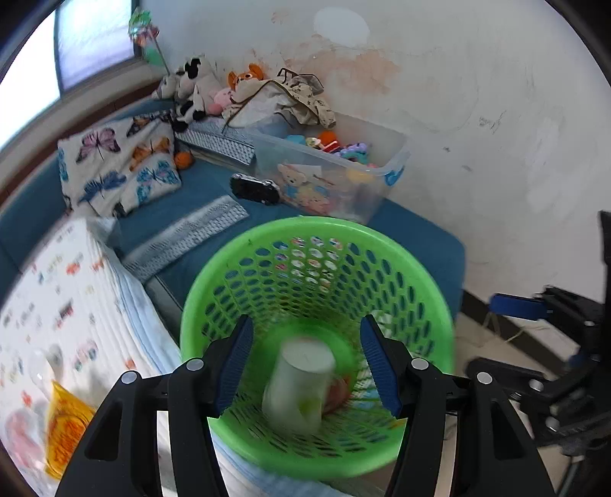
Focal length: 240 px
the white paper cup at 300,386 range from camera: 0.194m
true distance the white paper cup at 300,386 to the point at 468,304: 1.008m
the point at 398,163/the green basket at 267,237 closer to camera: the green basket at 267,237
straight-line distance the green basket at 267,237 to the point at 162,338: 0.159m
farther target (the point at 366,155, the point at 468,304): the point at 468,304
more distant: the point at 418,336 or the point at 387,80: the point at 387,80
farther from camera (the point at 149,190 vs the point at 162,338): the point at 149,190
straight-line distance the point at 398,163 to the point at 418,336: 0.433m
